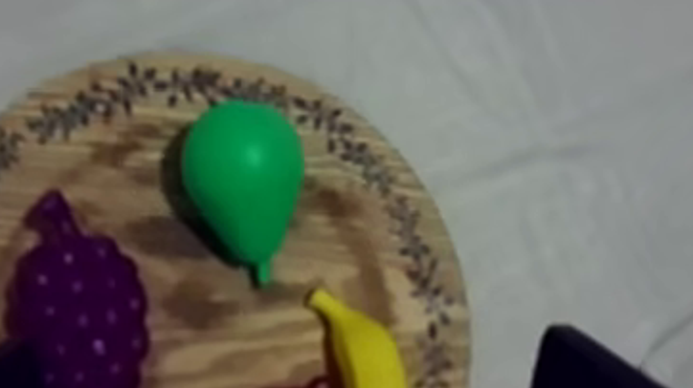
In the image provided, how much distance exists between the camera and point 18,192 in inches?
14.88

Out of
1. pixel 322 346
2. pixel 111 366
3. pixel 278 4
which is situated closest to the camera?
pixel 111 366

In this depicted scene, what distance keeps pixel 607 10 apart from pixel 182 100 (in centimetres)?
37.0

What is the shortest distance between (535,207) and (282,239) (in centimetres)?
19.2

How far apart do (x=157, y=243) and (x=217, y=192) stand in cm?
5.7

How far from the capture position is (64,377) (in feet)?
1.07

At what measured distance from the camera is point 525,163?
506mm

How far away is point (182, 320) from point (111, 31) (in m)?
0.18

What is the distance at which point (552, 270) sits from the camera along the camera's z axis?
488 mm

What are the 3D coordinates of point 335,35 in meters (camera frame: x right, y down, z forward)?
(-0.006, -0.105, 0.483)

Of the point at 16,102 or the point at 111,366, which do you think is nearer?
the point at 111,366

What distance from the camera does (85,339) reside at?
330 millimetres

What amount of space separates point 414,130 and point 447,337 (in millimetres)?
135

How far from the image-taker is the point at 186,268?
1.325 ft

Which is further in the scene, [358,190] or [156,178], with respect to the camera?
[358,190]

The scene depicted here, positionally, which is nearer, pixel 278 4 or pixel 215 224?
pixel 215 224

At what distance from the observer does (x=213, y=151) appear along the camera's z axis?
1.215 ft

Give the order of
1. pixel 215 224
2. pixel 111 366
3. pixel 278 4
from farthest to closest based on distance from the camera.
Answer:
pixel 278 4, pixel 215 224, pixel 111 366

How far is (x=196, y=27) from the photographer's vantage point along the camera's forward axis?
45.0 centimetres

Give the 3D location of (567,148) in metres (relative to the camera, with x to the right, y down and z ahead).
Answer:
(0.162, -0.034, 0.524)

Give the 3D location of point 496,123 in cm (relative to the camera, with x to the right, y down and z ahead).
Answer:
(10.5, -4.9, 50.7)

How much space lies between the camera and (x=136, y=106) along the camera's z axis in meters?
0.41

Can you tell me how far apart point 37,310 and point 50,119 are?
4.69 inches
